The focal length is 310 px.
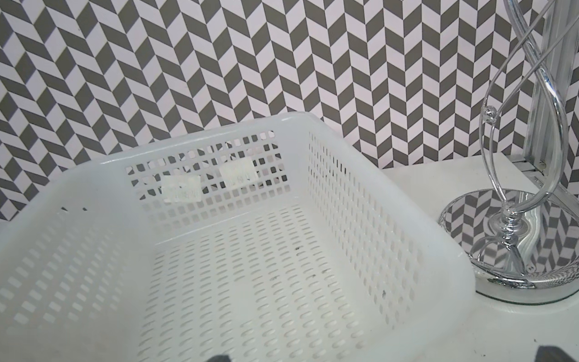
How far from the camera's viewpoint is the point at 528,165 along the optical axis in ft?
1.29

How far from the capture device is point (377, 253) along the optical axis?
0.776 feet

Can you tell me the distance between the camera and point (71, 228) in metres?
0.33

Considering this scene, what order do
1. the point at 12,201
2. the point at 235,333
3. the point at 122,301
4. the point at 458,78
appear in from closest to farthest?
the point at 235,333, the point at 122,301, the point at 458,78, the point at 12,201

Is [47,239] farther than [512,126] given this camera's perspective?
No

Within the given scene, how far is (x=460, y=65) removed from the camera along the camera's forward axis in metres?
0.37

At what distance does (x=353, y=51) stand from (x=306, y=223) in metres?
0.21

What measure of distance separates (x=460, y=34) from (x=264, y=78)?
0.858 ft

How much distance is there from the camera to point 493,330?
217 mm

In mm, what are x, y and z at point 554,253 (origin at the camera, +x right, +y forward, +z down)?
(253, 245, 65)

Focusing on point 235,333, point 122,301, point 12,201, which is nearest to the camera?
point 235,333

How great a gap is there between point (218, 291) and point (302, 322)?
0.10 m

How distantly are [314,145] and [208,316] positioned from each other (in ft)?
0.62

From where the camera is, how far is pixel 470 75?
37.8cm

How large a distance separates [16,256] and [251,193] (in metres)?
0.21

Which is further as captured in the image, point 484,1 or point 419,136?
point 419,136

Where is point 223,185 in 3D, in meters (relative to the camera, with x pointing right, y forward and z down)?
(-0.077, 0.407, 0.006)

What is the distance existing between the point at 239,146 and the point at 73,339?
0.739ft

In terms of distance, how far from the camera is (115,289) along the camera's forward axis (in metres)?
0.33

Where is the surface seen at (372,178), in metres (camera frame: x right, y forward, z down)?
(0.066, 0.232, -0.001)

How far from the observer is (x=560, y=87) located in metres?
0.36

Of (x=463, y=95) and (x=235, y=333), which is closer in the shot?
(x=235, y=333)

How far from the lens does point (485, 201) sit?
32.2cm
